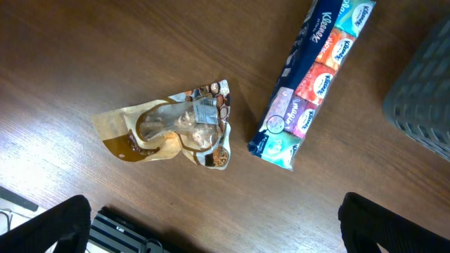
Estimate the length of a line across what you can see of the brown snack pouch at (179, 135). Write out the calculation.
Real span ≈ 17.7 cm
Endpoints: (113, 154), (228, 123)
Span in pixels = √((228 − 113)² + (154 − 123)²) = 119 px
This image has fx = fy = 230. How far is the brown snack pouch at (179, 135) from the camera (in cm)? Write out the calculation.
Depth = focal length × real span ÷ span in pixels = 230 × 17.7 ÷ 119 = 34.2 cm
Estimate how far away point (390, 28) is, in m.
0.367
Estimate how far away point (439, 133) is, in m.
0.259
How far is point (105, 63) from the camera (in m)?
0.379
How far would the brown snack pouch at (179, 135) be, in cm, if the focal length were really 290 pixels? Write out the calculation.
Depth = focal length × real span ÷ span in pixels = 290 × 17.7 ÷ 119 = 43.1 cm
